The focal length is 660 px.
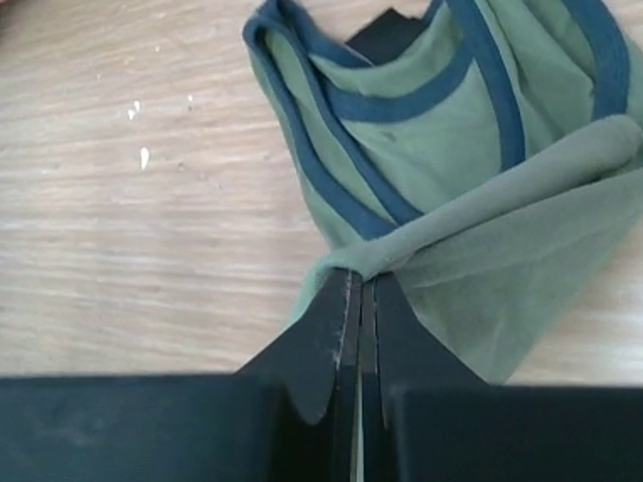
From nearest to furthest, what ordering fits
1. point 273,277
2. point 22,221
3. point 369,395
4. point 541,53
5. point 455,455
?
point 455,455 < point 369,395 < point 541,53 < point 273,277 < point 22,221

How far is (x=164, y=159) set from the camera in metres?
0.541

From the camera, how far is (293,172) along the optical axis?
1.508 feet

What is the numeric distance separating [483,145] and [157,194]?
0.290m

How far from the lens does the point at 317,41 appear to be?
42.5cm

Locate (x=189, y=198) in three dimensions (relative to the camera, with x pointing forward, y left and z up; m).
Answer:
(0.524, 0.103, 0.034)

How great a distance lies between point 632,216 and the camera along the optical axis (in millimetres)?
300

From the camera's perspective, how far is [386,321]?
0.347 ft

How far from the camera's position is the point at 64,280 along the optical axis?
0.633 metres

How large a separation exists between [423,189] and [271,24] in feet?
0.488

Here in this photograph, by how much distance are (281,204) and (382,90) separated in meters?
0.115

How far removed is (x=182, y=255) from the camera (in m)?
0.533

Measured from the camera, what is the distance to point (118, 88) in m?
0.574

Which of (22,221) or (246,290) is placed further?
(22,221)

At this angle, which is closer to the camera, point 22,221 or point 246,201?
point 246,201

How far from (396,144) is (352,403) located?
12.87 inches

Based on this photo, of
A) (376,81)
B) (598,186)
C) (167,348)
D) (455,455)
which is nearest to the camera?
(455,455)

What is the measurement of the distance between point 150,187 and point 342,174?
202 mm

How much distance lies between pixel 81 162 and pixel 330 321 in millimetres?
555

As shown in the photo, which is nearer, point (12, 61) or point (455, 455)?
point (455, 455)

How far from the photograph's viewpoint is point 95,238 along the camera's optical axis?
602 mm

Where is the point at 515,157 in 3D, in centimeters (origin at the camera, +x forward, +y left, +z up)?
(34.4, -10.4, 4.5)

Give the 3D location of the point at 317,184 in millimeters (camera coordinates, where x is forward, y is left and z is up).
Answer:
(430, 2, 37)
